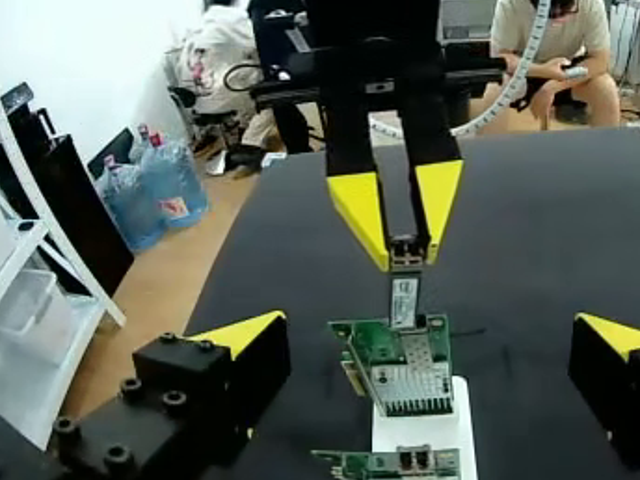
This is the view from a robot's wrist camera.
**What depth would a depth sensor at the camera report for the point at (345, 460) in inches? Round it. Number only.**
6

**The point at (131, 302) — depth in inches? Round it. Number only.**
67

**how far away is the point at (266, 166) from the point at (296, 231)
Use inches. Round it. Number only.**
8

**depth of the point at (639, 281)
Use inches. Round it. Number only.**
12

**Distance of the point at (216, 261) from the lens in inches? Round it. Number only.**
21

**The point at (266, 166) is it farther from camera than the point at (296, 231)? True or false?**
True

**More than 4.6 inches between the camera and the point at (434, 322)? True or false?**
True

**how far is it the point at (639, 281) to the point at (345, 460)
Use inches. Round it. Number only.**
14

